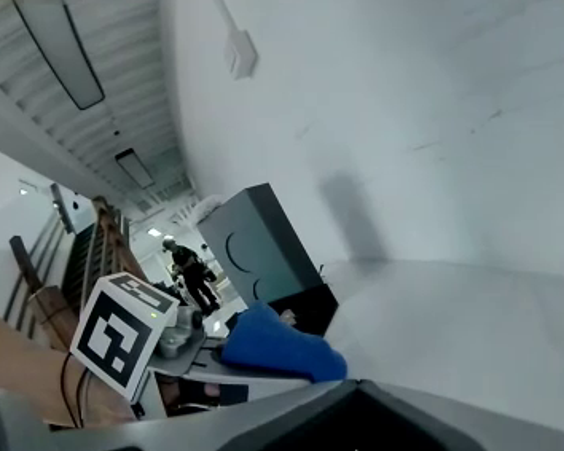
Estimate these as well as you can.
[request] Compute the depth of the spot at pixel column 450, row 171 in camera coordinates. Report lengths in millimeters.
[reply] 245 millimeters.
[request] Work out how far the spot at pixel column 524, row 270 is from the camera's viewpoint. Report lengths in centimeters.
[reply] 18.2 centimeters.
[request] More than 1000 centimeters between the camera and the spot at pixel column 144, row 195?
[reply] No.
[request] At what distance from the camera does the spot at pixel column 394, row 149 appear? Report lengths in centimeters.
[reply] 31.5 centimeters.
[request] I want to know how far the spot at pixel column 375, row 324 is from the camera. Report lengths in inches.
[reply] 10.6 inches.
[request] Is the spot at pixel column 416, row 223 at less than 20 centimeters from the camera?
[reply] No.
